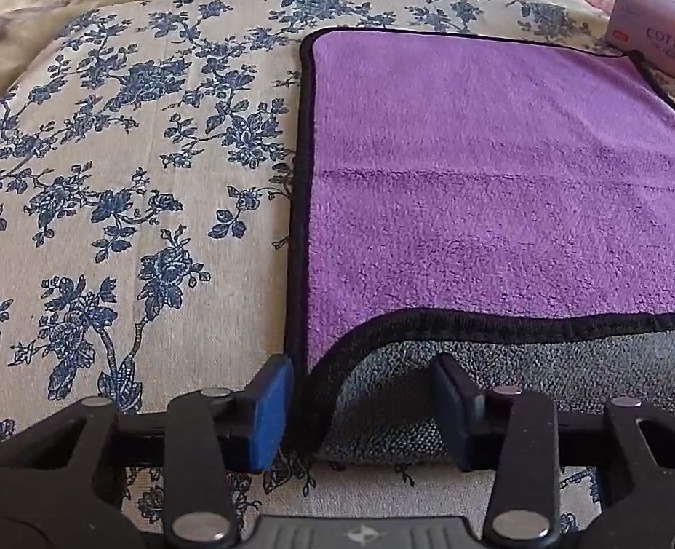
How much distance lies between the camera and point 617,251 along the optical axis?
0.772 ft

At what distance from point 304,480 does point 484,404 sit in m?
0.080

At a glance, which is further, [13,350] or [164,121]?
[164,121]

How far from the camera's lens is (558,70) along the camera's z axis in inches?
14.53

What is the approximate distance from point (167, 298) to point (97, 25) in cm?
31.6

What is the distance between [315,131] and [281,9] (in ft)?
0.666

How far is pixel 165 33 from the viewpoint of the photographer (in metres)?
0.382

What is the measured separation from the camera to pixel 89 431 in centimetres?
8.5

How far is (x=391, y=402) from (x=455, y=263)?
0.088 meters

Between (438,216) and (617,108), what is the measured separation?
0.202m

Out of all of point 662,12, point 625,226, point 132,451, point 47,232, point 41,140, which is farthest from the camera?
point 662,12

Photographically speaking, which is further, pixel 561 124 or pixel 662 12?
pixel 662 12

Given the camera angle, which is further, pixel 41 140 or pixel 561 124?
pixel 561 124

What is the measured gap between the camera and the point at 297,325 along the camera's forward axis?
0.197 meters

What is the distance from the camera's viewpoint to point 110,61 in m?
0.347

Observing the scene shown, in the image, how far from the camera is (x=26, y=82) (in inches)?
12.69

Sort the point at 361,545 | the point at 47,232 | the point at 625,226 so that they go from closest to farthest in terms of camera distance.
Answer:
the point at 361,545
the point at 47,232
the point at 625,226

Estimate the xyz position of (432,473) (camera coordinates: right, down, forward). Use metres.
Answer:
(0.030, 0.064, 0.164)

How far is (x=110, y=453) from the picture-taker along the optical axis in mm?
84

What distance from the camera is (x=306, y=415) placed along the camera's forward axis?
0.151 metres

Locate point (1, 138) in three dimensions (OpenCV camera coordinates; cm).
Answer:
(-20.5, -7.8, 27.6)

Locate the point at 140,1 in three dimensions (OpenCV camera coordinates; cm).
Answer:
(-18.6, -24.8, 43.1)

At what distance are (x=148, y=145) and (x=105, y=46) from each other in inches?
6.16
